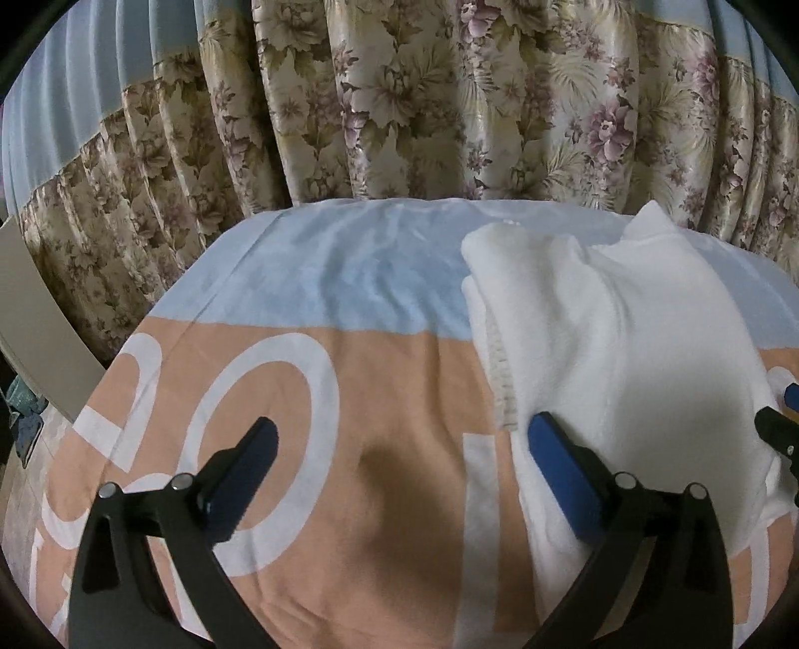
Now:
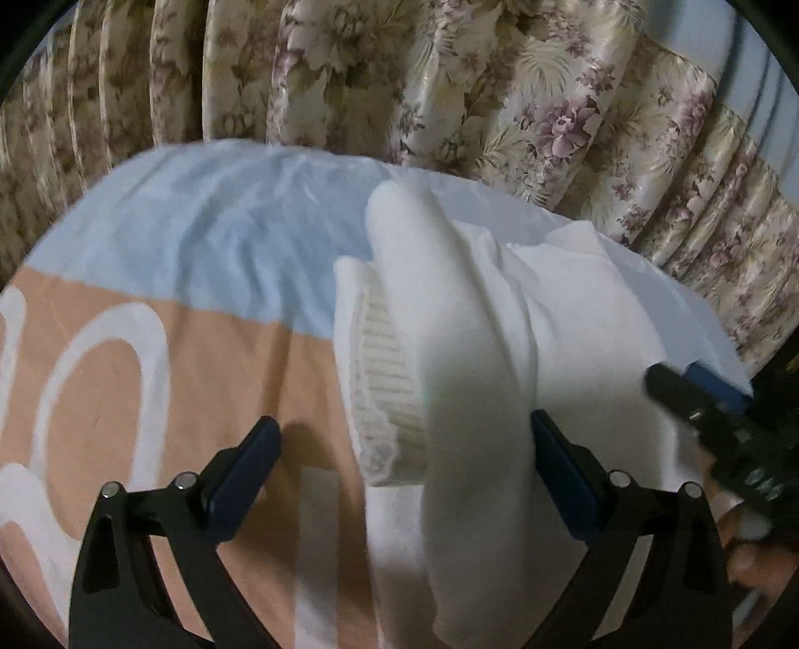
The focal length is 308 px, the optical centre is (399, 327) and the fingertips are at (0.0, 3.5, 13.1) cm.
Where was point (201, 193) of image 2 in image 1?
[321, 244]
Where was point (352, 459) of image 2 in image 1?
[503, 423]
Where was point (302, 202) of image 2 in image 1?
[413, 241]
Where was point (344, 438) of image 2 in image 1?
[494, 408]
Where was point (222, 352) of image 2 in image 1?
[383, 359]
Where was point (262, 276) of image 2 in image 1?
[401, 300]
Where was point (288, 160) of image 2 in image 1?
[388, 209]
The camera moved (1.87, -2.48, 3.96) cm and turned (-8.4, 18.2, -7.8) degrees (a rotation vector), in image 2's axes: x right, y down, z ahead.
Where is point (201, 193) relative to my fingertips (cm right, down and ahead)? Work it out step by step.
Same point in image 1: (321, 244)
Lens distortion: too large to triangulate
Depth ≈ 19.9 cm
Right of the camera ≈ -16.5 cm
Down from the camera ≈ -11.2 cm
Offset = (right, down, depth) - fingertips = (-16.5, -11.2, 19.9) - (0.0, 3.5, 13.1) = (-16.5, -14.7, 6.8) cm
Between the fingers? no
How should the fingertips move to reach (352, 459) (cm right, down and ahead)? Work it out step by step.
Same point in image 1: (503, 423)
Lens distortion: small
With the camera's turn undone = (503, 423) rotated by (8.4, -18.2, 7.8) degrees = (390, 378)
Parallax in y = 378 - 459 = -81 px
Pixels from centre = 378 - 327 = 51 px
Depth = (focal length · move down - pixels from centre · move ahead) / parallax = (308 · (-2.48) - 51 · 3.96) / (-81) = (-763.84 - 201.96) / (-81) = -965.8 / (-81) = 11.9 cm
Right of the camera ≈ -2.0 cm
Down from the camera ≈ 5.5 cm
Offset = (right, down, depth) - fingertips = (-2.0, 5.5, 11.9) - (0.0, 3.5, 13.1) = (-2.0, 2.0, -1.2) cm
Between the fingers? maybe
